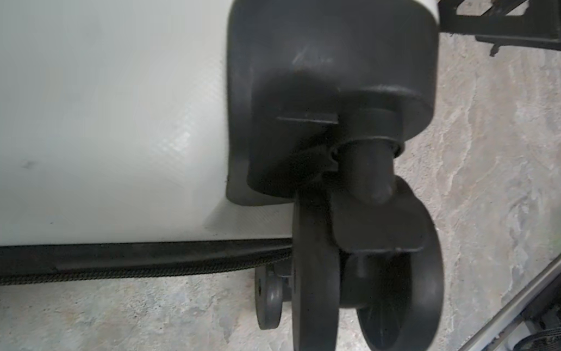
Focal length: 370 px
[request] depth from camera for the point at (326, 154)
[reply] Approximately 0.122 metres
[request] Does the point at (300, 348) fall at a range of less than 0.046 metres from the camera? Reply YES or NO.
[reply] NO
